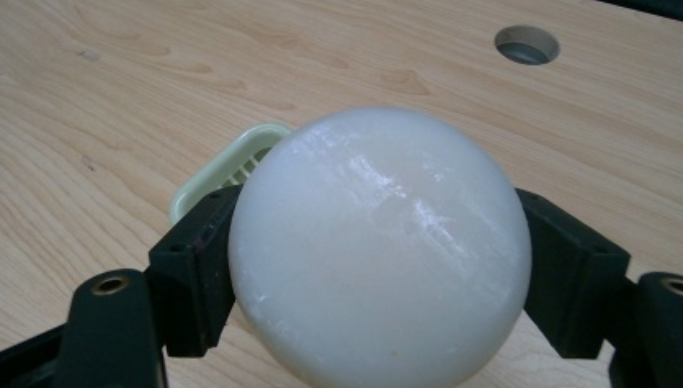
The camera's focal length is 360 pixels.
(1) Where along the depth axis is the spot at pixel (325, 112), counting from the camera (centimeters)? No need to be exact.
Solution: 26 cm
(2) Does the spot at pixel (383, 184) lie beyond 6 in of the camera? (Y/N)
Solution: N
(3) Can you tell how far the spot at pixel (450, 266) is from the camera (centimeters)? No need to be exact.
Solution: 7 cm
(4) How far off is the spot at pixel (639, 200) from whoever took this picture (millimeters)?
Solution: 210 mm
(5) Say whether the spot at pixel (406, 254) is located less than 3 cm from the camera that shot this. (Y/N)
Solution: N
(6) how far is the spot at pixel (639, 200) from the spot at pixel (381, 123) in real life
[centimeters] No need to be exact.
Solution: 22 cm
